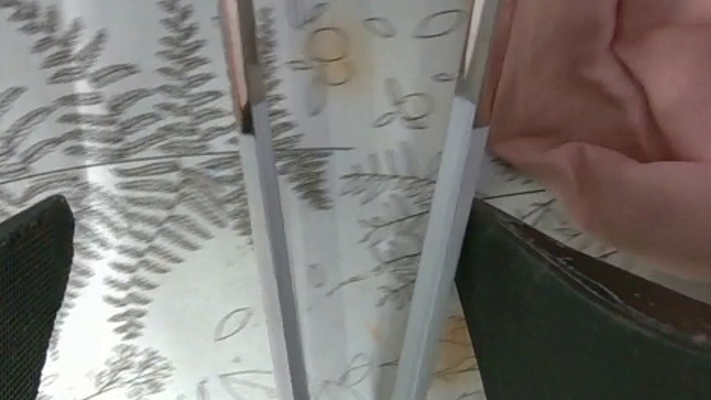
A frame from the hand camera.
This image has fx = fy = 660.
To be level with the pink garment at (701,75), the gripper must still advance 12 millimetres.
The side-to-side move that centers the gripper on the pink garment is 89 millimetres right.
